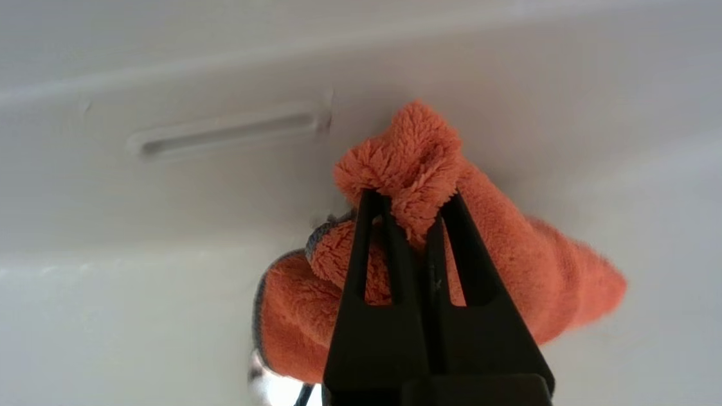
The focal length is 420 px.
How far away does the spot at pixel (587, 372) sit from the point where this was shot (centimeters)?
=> 21.6 centimetres
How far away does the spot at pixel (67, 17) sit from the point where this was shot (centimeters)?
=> 16.8 centimetres
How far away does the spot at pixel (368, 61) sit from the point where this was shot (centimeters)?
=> 18.4 centimetres
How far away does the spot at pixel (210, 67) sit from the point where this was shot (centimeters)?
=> 18.5 centimetres
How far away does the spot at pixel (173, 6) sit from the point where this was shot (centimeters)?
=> 16.7 centimetres
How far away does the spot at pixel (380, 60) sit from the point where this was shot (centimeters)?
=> 18.3 centimetres
